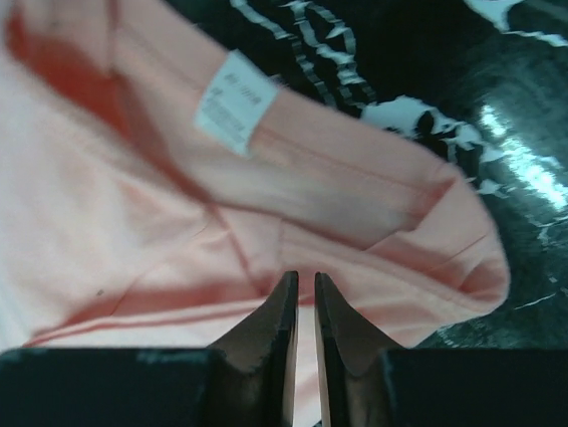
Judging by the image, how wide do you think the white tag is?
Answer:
2.2 centimeters
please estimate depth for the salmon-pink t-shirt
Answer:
16.7 centimeters
